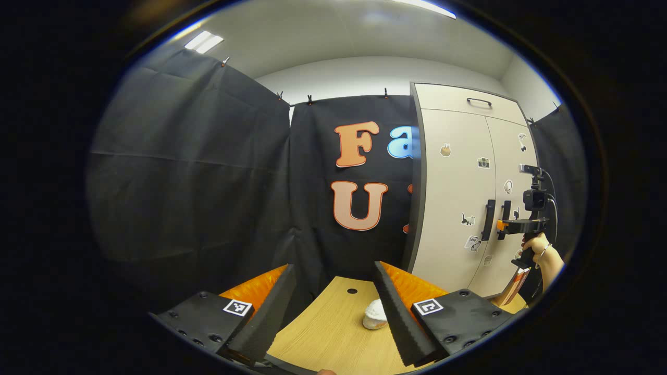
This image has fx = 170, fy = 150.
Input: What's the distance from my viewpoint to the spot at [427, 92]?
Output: 45.9cm
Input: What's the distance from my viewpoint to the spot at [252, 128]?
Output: 75.3cm
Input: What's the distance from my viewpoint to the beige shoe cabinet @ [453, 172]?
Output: 43.1cm
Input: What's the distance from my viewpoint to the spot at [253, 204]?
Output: 76.7cm
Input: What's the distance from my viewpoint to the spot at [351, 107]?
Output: 105.1cm
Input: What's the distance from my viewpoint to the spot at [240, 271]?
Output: 63.2cm
